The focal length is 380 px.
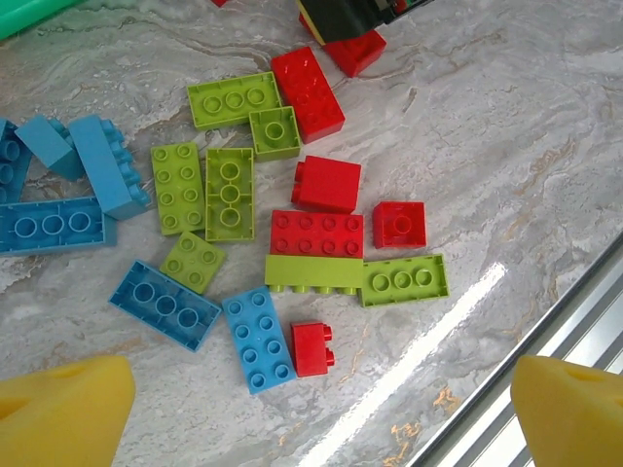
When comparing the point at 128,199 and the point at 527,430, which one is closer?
the point at 527,430

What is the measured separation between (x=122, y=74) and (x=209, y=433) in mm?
264

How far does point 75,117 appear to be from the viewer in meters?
0.273

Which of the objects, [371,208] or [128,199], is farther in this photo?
[371,208]

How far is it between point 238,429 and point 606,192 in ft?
1.131

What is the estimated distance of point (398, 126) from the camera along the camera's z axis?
0.302 metres

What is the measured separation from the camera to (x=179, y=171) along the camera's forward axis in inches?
10.51

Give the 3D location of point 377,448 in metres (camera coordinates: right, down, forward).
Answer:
(0.043, 0.149, 0.265)

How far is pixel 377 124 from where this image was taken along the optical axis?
0.300 meters

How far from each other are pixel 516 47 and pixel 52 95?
1.224ft

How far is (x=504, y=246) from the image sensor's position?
298 mm

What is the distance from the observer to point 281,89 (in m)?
0.282

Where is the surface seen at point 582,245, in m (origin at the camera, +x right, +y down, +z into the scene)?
(0.216, 0.009, 0.306)

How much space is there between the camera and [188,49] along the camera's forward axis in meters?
0.291

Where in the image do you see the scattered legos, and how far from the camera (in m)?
(316, 233), 0.263 m

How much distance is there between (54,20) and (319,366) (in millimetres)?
315

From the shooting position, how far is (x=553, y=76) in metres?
0.326

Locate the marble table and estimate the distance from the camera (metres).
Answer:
(506, 146), 0.311 metres

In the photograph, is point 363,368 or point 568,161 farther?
point 568,161
